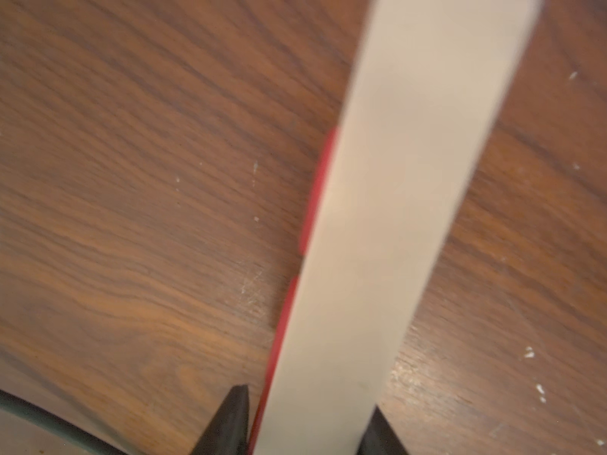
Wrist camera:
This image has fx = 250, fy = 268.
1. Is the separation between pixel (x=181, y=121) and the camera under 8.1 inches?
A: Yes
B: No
A
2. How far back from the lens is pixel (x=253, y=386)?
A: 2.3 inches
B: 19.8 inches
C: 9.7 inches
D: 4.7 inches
D
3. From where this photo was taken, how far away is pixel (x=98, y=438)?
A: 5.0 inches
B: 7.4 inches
A
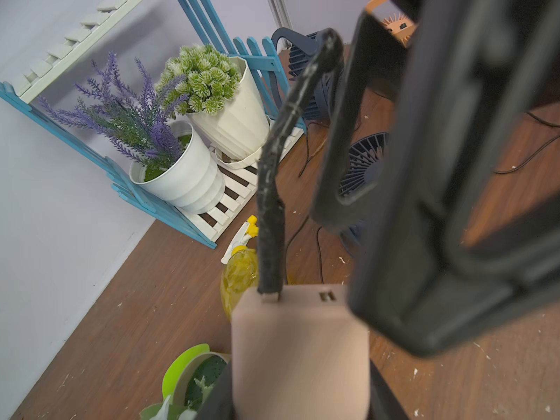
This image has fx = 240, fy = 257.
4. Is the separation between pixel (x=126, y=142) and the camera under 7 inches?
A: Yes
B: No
B
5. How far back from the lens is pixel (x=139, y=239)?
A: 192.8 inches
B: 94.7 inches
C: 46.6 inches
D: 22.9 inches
D
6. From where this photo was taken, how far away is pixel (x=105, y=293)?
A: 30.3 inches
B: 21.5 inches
B
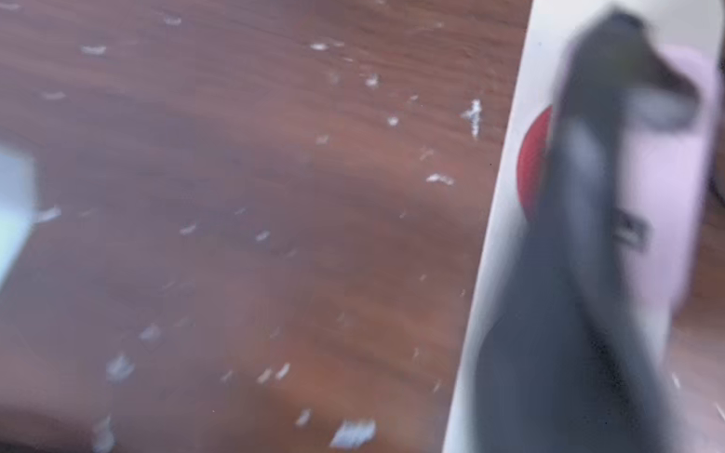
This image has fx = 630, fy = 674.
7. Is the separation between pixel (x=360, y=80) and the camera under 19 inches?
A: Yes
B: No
A
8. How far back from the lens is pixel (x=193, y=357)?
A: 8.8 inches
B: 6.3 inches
A
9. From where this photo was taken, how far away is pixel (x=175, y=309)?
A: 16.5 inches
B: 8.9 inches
B
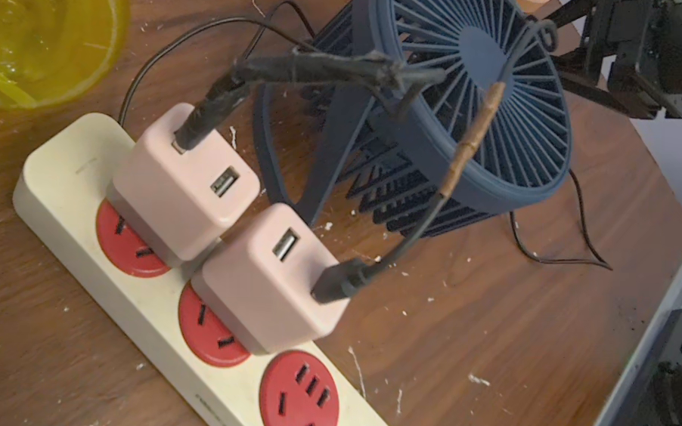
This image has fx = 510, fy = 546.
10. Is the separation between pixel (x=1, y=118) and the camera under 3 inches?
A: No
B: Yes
A
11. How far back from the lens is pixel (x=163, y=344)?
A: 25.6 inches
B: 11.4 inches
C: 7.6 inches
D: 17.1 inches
C
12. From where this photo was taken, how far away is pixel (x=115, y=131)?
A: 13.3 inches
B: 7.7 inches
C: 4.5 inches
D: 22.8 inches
B
